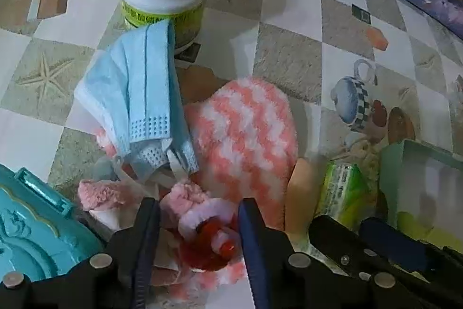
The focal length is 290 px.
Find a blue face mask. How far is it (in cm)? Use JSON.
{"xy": [129, 89], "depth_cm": 15.4}
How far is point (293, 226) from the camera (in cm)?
16.5
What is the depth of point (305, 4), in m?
0.258
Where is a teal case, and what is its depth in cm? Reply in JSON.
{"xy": [0, 222], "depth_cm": 8.9}
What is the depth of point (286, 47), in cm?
23.7
